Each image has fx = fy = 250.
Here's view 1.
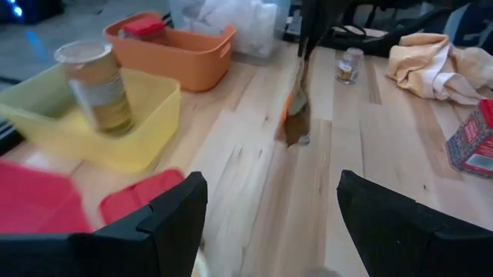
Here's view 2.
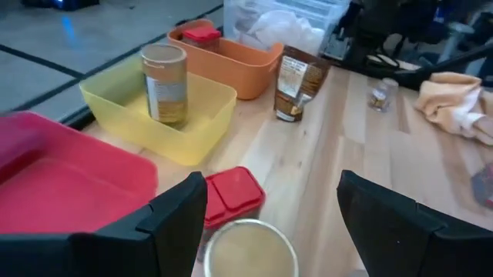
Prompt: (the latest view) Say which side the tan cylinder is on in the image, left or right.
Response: left

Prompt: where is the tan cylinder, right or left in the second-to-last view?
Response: left

